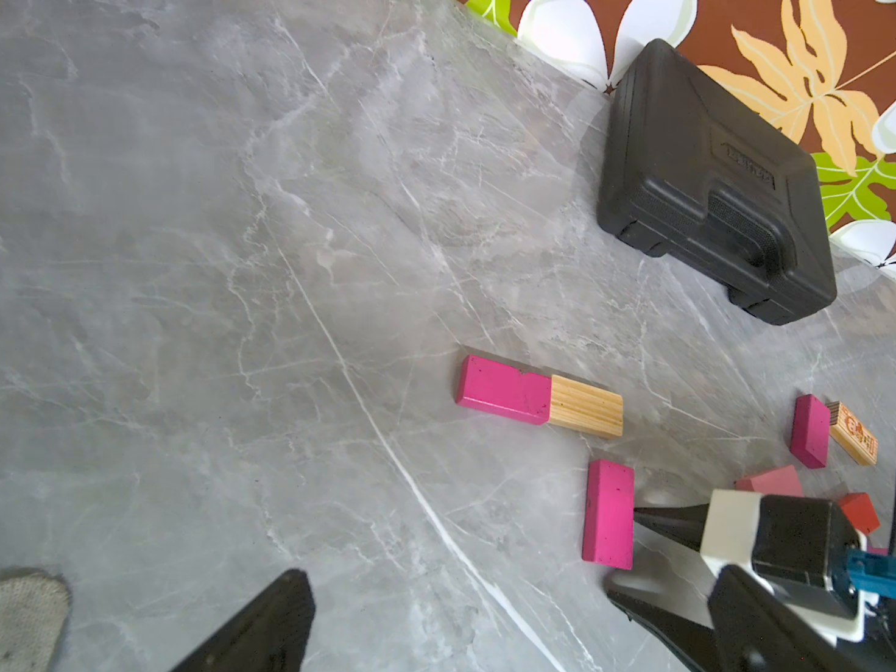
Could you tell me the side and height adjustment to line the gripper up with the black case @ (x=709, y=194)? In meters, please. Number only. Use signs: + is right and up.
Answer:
(0.169, 0.050)
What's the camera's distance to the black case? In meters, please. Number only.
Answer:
0.346
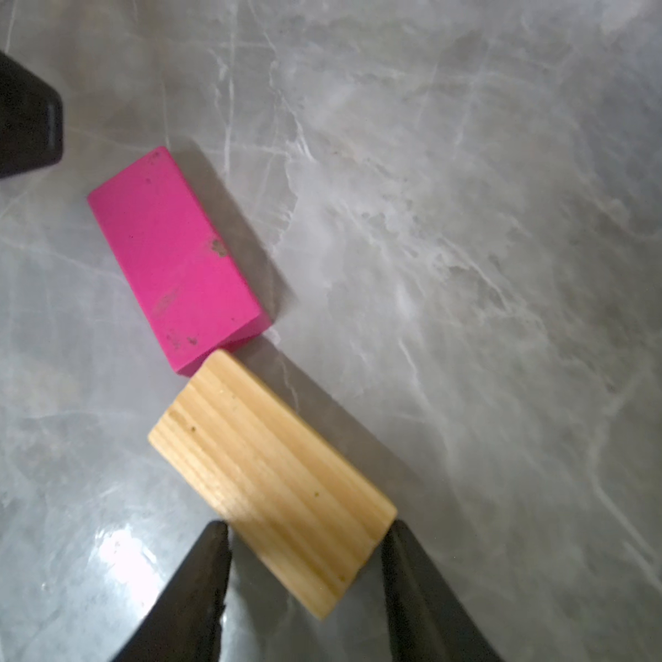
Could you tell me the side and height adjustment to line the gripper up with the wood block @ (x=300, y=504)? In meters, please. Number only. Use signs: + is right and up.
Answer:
(-0.002, 0.013)
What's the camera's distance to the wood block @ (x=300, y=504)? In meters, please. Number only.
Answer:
0.089
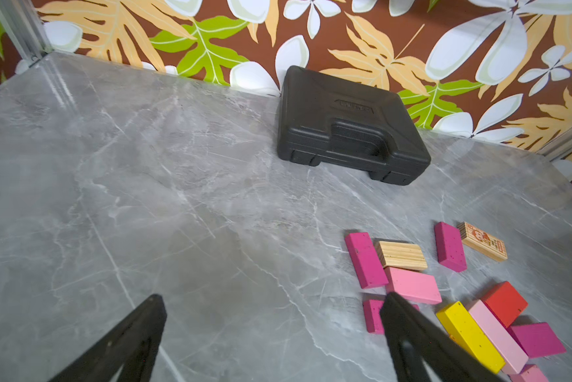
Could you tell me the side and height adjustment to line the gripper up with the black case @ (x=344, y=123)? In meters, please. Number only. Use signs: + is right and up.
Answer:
(0.113, 0.007)
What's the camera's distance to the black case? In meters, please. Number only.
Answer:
0.344
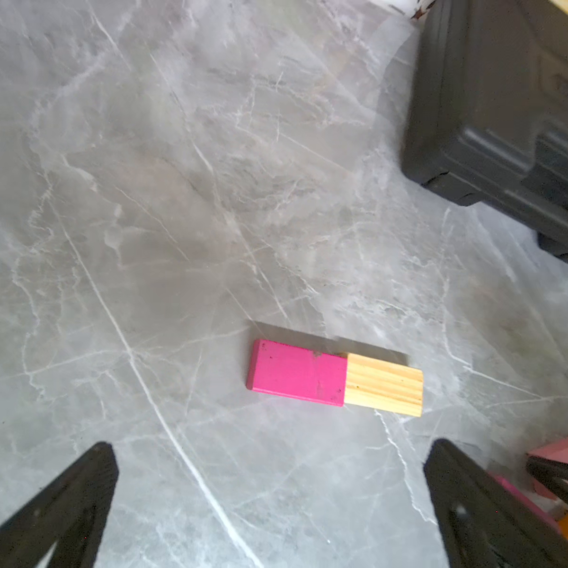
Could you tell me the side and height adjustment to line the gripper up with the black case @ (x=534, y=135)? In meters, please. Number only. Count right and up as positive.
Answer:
(0.192, 0.072)
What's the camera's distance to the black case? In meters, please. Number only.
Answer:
0.230
